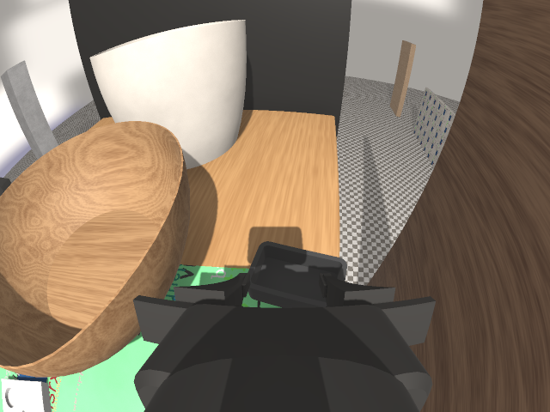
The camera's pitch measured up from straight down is 44 deg.
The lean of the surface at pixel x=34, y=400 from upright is 90 deg.
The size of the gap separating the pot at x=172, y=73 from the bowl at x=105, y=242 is 0.4 inches.
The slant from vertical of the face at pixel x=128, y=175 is 35 deg.
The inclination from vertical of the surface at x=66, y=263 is 90 deg.
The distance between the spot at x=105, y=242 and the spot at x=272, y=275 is 7.3 inches.
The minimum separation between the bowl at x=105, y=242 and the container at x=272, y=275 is 1.9 inches.
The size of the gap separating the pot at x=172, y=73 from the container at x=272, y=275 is 6.1 inches.
